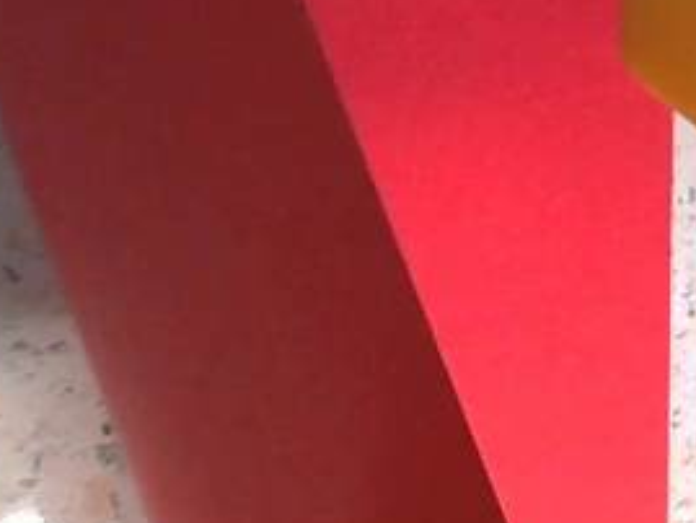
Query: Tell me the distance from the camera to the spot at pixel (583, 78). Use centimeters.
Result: About 17.2 centimeters from the camera.
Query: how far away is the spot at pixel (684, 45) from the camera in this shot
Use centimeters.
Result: Roughly 12.5 centimeters from the viewpoint.
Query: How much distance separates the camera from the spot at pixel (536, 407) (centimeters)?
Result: Approximately 18.3 centimeters.
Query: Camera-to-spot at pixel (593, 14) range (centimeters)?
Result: About 17.1 centimeters.
